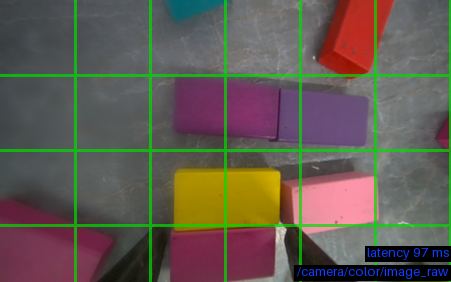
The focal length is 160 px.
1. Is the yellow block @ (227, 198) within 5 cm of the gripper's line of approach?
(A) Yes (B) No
A
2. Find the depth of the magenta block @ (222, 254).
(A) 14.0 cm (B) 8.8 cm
B
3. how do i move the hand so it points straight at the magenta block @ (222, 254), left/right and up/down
Left by 0.1 cm, down by 0.4 cm.
